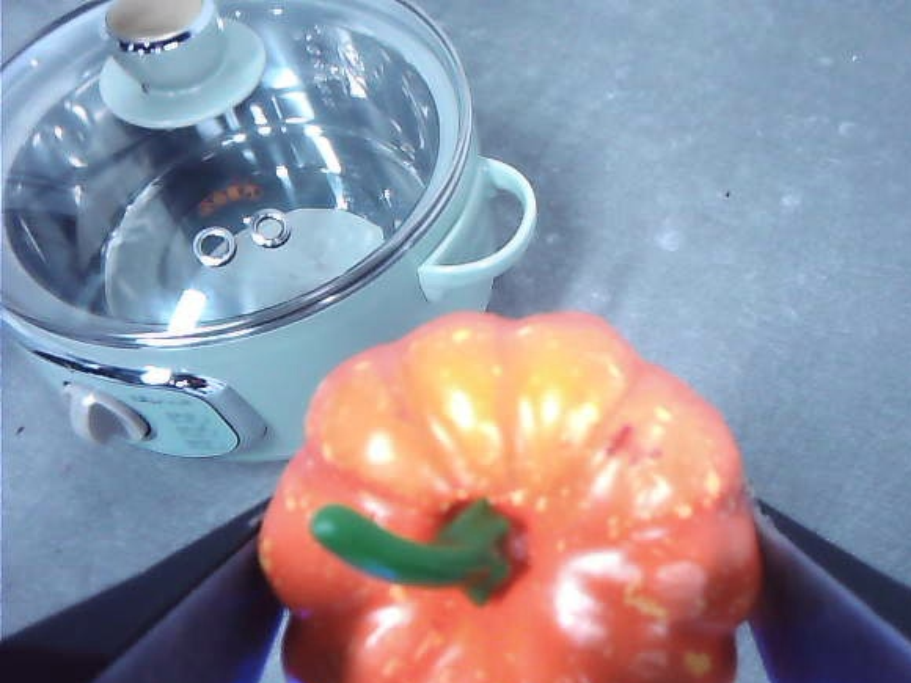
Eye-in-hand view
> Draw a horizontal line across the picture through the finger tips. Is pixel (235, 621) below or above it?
Below
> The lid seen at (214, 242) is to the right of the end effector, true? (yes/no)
No
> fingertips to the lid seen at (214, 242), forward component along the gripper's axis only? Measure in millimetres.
About 165mm
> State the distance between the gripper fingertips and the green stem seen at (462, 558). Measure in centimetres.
About 5.0cm
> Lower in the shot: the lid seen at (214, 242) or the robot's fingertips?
The robot's fingertips
